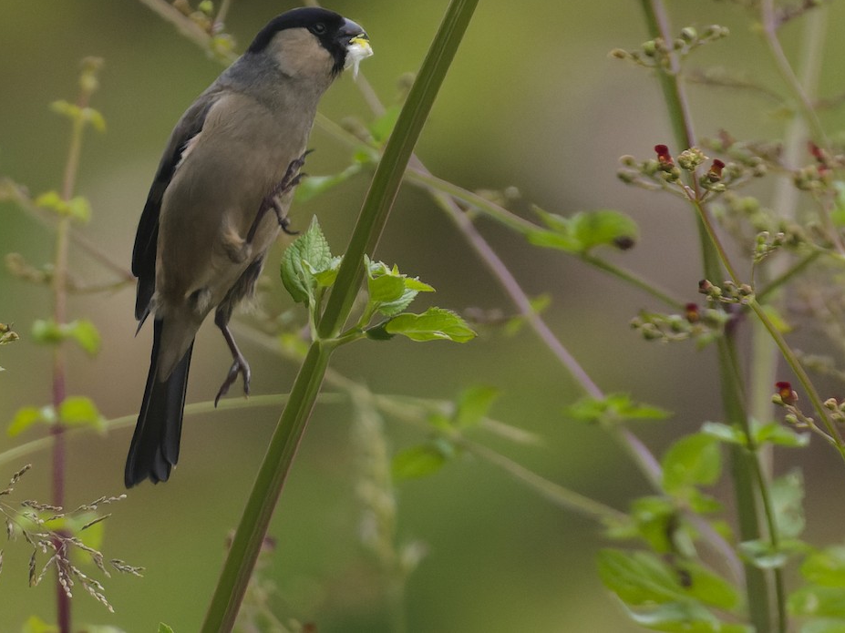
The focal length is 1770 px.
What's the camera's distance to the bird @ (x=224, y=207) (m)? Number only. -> 0.601
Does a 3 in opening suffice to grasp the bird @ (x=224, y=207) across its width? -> yes
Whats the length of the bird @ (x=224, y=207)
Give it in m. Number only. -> 0.175
